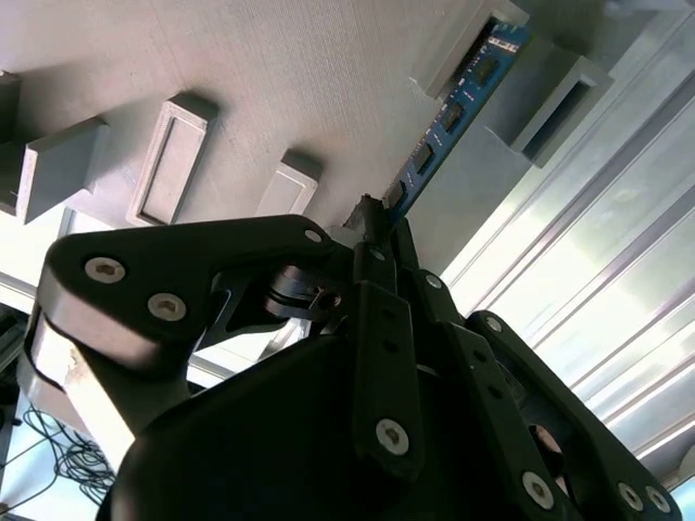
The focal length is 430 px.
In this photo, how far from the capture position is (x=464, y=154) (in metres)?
0.17

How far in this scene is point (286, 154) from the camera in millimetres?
176

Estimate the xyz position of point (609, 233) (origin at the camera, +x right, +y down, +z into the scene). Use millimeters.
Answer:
(121, -11, 197)

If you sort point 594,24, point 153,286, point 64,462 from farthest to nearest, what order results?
point 64,462 → point 594,24 → point 153,286

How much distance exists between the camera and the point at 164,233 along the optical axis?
94 mm

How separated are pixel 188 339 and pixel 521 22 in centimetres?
12.9

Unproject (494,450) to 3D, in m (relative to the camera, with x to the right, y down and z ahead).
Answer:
(0.025, 0.032, 0.072)

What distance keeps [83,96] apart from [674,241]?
0.867ft

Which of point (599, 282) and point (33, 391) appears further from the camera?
point (599, 282)

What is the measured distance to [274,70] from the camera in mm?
160

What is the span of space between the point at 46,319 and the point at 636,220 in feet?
0.72

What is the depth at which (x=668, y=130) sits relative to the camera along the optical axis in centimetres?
17.2

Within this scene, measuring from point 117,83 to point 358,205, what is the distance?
0.345ft

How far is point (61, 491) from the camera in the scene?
5.357 feet

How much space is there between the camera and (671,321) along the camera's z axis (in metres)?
0.22

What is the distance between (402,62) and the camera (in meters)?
0.16

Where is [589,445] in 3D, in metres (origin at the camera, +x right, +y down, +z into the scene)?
(0.052, 0.040, 0.091)

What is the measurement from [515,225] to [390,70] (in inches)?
3.57

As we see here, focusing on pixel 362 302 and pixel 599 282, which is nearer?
pixel 362 302

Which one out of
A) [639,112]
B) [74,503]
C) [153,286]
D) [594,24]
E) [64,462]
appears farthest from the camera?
[74,503]

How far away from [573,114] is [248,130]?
11.9 centimetres

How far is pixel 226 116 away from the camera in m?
0.17

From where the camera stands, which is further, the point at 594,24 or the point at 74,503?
the point at 74,503
